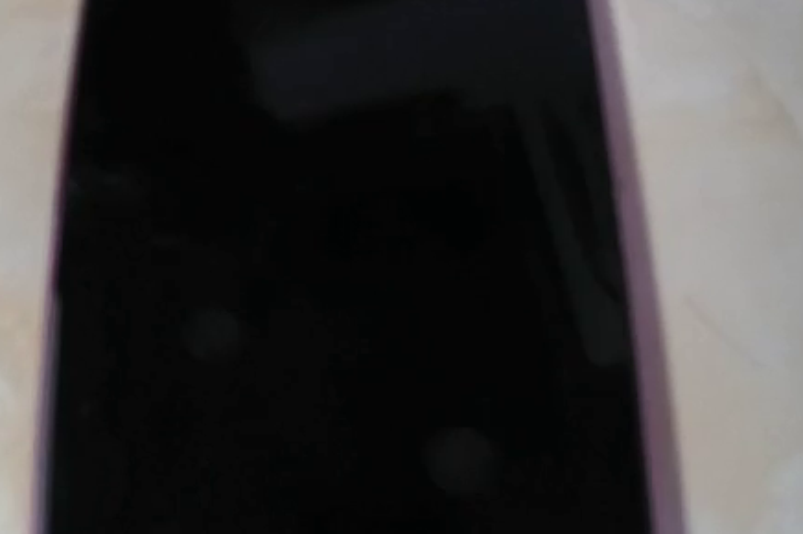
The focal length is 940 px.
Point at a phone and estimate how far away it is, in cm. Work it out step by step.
Location: (343, 422)
Opposite edges: (58, 249), (621, 249)
Size in pixels = 621 - 58 = 563 px
Physical size ≈ 7.1 cm
Depth = focal length × physical size / size in pixels = 940 × 7.1 / 563 = 11.9 cm
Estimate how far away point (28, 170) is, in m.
0.128
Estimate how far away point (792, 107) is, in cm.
12.5
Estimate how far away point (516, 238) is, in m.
0.115
